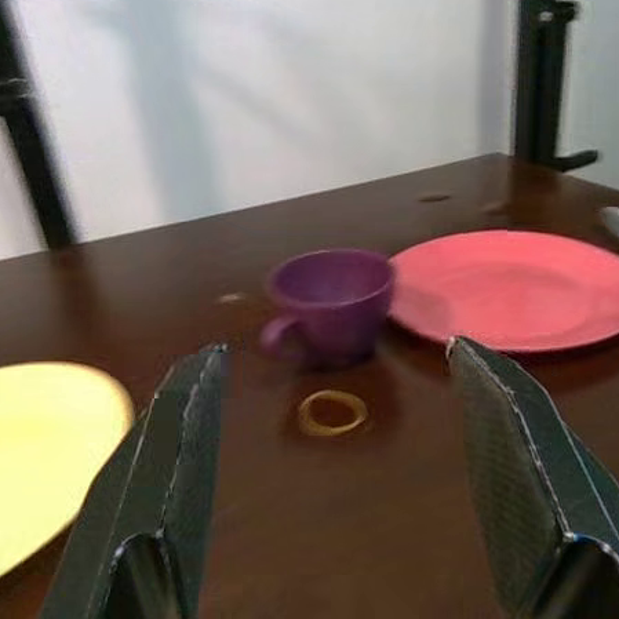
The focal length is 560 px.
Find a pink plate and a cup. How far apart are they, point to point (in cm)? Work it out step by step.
Pink plate: pixel (521, 291), depth ≈ 43.9 cm
Cup: pixel (352, 284), depth ≈ 40.8 cm
Gap across the image ≈ 13.7 cm
Depth gap = 43.9 - 40.8 = 3.1 cm
Distance = sqrt(gap across the image^2 + depth gap^2) = sqrt(13.7^2 + 3.1^2) = 14.0 cm
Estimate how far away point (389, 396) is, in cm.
34.5
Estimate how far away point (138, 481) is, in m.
0.07
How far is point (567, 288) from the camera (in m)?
0.43
